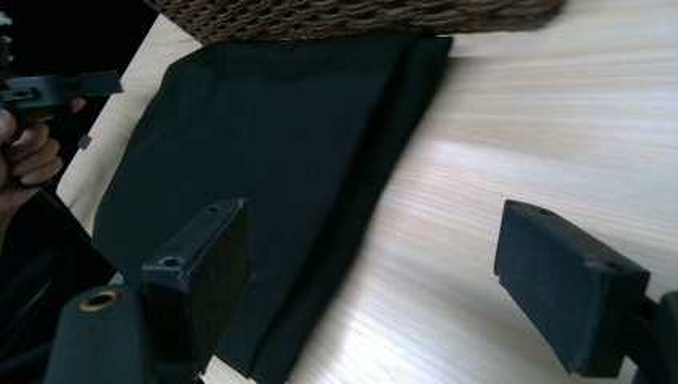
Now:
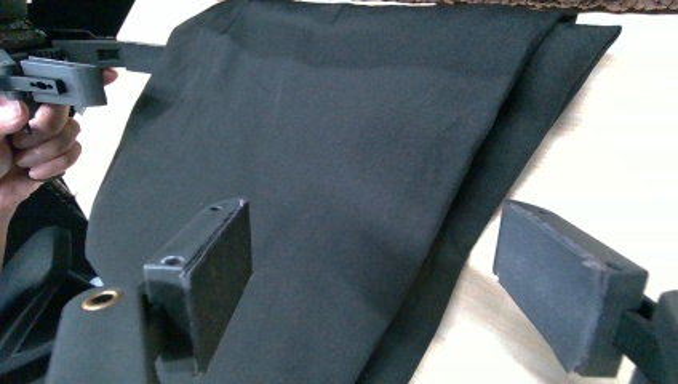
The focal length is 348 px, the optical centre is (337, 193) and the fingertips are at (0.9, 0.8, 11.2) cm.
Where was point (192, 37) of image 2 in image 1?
[184, 71]
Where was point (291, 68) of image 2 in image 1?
[259, 86]
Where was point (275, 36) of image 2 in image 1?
[248, 65]
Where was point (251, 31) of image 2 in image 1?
[230, 63]
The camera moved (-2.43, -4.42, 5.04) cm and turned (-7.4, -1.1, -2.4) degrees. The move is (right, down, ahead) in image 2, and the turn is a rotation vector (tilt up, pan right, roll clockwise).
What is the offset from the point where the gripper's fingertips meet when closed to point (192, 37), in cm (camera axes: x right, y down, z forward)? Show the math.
Same point in image 1: (184, 71)
Lens distortion: small
With the camera's turn undone = (184, 71) rotated by (7.4, 1.1, 2.4) degrees = (190, 12)
Parallax in y = 12 - 37 = -25 px
Pixels from centre = 12 - 193 = -181 px
Depth = (focal length × move down - pixels from centre × move ahead) / parallax = (348 × (-4.42) - (-181) × 5.04) / (-25) = (-1538.16 - (-912.24)) / (-25) = -625.92 / (-25) = 25.0 cm
Right of the camera = (x - centre x) × depth / focal length = (192 - 337) × 25.0 / 348 = -10.4 cm
Down from the camera = (y - centre y) × depth / focal length = (37 - 193) × 25.0 / 348 = -11.2 cm
From the fingertips = (right, down, depth) - fingertips = (-10.4, -11.2, 25.0) - (0.9, 0.8, 11.2) = (-11.3, -12.0, 13.8) cm
Would the fingertips close on that exact spot? no
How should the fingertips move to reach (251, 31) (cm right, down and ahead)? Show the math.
Same point in image 1: (230, 63)
Lens distortion: small
With the camera's turn undone = (230, 63) rotated by (7.4, 1.1, 2.4) degrees = (238, 5)
Parallax in y = 5 - 31 = -26 px
Pixels from centre = 5 - 193 = -188 px
Depth = (focal length × move down - pixels from centre × move ahead) / parallax = (348 × (-4.42) - (-188) × 5.04) / (-26) = (-1538.16 - (-947.52)) / (-26) = -590.64 / (-26) = 22.7 cm
Right of the camera = (x - centre x) × depth / focal length = (251 - 337) × 22.7 / 348 = -5.6 cm
Down from the camera = (y - centre y) × depth / focal length = (31 - 193) × 22.7 / 348 = -10.6 cm
From the fingertips = (right, down, depth) - fingertips = (-5.6, -10.6, 22.7) - (0.9, 0.8, 11.2) = (-6.5, -11.4, 11.5) cm
Would the fingertips close on that exact spot? no
